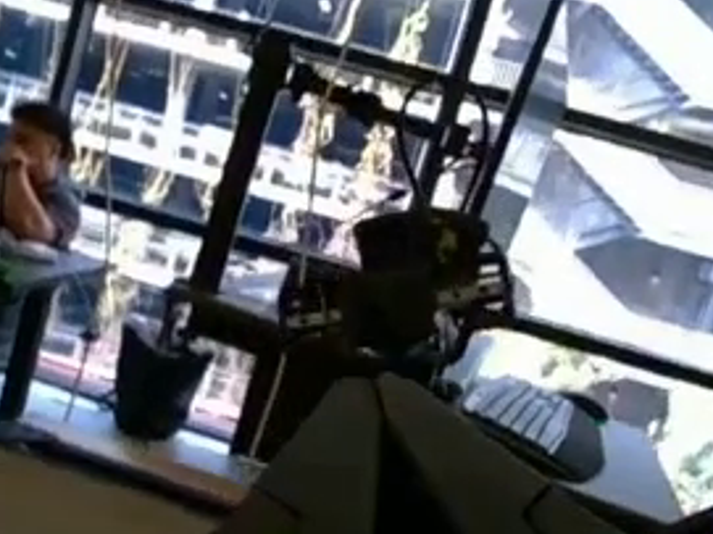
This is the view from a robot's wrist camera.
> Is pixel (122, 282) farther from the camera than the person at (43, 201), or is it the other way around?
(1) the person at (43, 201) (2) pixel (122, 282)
(2) pixel (122, 282)
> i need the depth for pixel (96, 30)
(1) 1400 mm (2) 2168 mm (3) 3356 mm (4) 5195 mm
(3) 3356 mm
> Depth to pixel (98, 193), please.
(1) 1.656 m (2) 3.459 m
(2) 3.459 m
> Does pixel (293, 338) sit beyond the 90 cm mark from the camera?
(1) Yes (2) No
(1) Yes
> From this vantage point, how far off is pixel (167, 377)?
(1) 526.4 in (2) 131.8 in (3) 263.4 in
(2) 131.8 in
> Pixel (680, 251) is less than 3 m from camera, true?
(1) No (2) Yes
(1) No
